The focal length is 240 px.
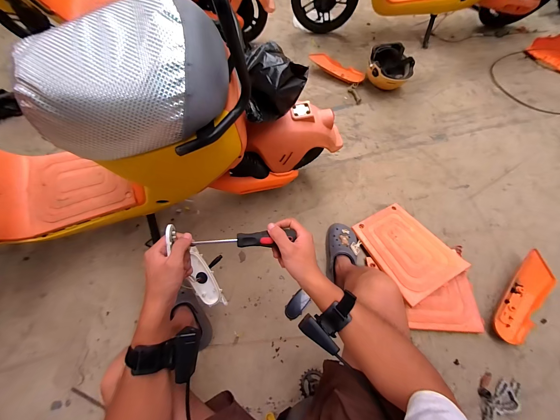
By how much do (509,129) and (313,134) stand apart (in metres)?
1.121

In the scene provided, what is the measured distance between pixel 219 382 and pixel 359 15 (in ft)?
7.127

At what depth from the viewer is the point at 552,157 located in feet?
3.524

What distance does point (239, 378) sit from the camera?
0.741m

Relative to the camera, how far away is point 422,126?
3.857ft

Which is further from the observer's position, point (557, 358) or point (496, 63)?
point (496, 63)

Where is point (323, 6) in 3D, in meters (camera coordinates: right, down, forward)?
(0.251, -1.162, 1.367)

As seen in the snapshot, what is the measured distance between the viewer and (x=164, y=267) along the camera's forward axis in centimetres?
35.2

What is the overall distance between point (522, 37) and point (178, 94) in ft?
7.188

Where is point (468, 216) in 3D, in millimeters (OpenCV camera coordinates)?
(765, 27, 968)

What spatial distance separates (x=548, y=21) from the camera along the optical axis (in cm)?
158.8

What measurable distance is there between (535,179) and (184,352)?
1.444 m

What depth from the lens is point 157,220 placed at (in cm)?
93.8

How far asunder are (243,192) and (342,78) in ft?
3.076

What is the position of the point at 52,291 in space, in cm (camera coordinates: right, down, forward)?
(-83.0, 29.9, 87.3)

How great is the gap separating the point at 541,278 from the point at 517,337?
0.219m

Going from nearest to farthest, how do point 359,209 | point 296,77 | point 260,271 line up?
point 296,77
point 260,271
point 359,209

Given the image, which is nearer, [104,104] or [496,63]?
[104,104]

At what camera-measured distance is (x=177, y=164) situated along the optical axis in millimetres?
655

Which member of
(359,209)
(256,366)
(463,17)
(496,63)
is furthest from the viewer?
(463,17)

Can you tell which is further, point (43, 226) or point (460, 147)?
point (460, 147)

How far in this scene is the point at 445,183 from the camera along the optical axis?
1.035 meters

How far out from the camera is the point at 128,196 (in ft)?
2.486
